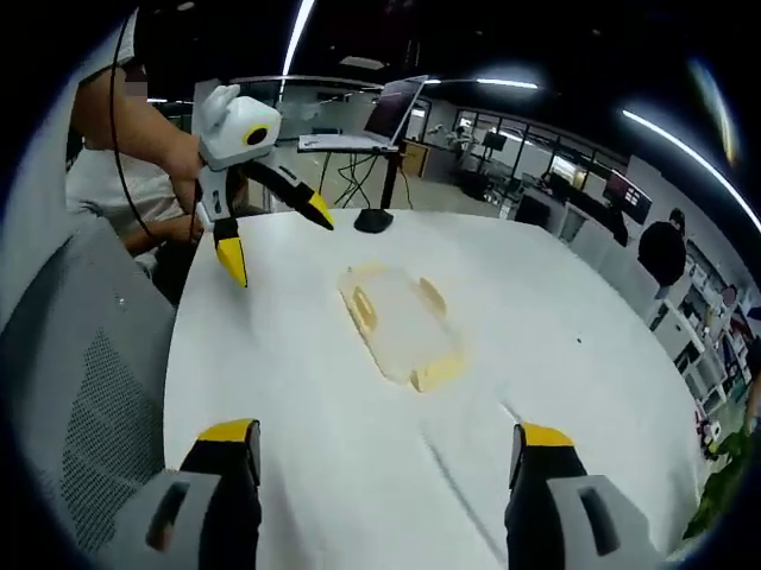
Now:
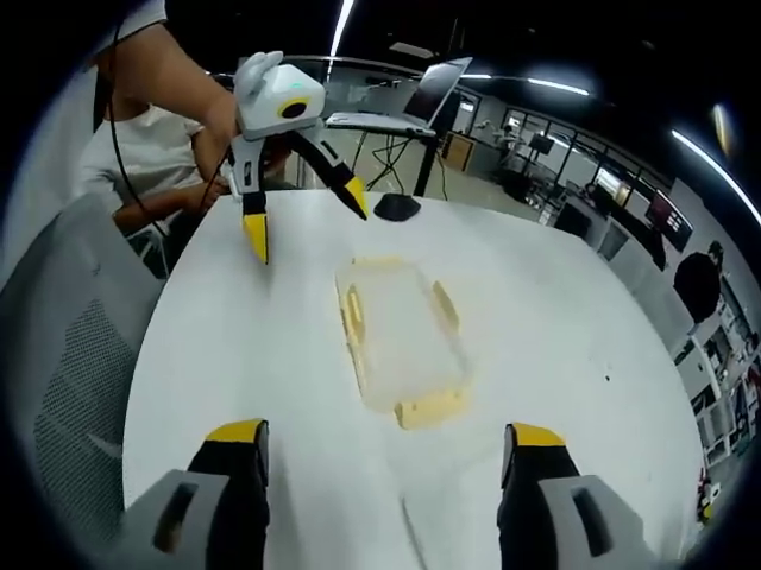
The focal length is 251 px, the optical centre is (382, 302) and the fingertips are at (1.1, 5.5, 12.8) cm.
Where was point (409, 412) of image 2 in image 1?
[423, 378]
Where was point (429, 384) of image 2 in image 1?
[432, 356]
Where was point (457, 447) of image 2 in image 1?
[464, 400]
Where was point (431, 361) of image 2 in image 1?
[429, 339]
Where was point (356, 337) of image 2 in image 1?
[367, 327]
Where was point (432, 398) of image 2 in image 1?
[438, 365]
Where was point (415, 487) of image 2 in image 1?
[438, 434]
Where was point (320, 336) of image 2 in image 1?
[336, 331]
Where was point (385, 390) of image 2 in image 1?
[400, 364]
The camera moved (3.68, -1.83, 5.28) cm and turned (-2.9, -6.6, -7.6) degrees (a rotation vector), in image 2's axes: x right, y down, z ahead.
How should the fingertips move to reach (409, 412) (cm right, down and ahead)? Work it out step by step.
Same point in image 1: (423, 378)
Lens distortion: too large to triangulate
Estimated depth ≈ 18.1 cm
Right of the camera ≈ 2.1 cm
Down from the camera ≈ 8.5 cm
Offset = (right, down, depth) − fingertips = (2.1, 8.5, 18.1) − (1.1, 5.5, 12.8) = (1.0, 3.0, 5.3) cm
Between the fingers? no
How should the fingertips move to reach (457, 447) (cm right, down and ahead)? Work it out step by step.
Same point in image 1: (464, 400)
Lens distortion: too large to triangulate
Estimated depth ≈ 17.5 cm
Right of the camera ≈ 6.2 cm
Down from the camera ≈ 11.9 cm
Offset = (right, down, depth) − fingertips = (6.2, 11.9, 17.5) − (1.1, 5.5, 12.8) = (5.1, 6.4, 4.7) cm
Between the fingers? no
